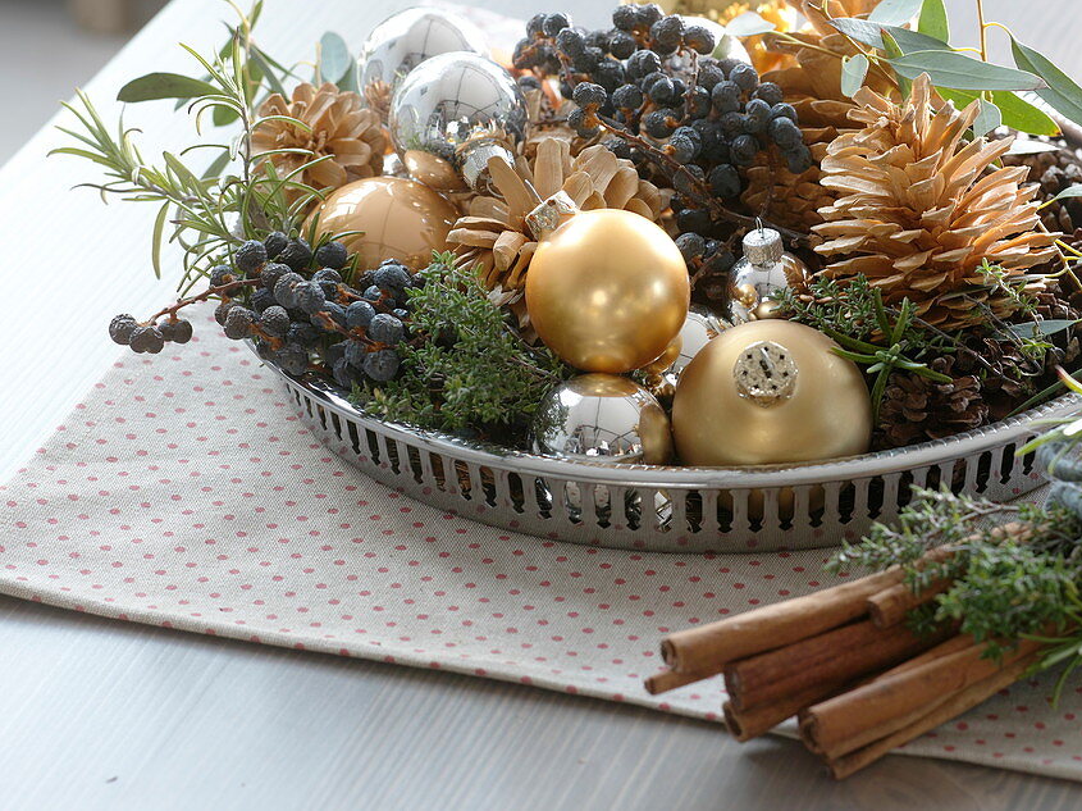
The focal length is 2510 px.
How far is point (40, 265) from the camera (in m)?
0.964
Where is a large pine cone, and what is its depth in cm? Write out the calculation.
Position in the image: (928, 208)
Edges: (853, 109), (1010, 309)
Span in pixels = √((1010 − 853)² + (309 − 109)²) = 254 px
Physical span ≈ 8.1 cm
Depth = focal length × physical span ÷ span in pixels = 2510 × 8.1 ÷ 254 = 80.0 cm
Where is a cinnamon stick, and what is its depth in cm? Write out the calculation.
Position in the image: (771, 625)
Edges: (663, 659), (898, 581)
Span in pixels = √((898 − 663)² + (659 − 581)²) = 248 px
Physical span ≈ 7.0 cm
Depth = focal length × physical span ÷ span in pixels = 2510 × 7.0 ÷ 248 = 70.8 cm
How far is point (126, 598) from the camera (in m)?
0.782
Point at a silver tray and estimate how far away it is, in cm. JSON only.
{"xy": [735, 492], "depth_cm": 78.0}
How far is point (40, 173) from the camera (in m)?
1.023
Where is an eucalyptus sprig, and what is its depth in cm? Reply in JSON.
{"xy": [1000, 86], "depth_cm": 79.9}
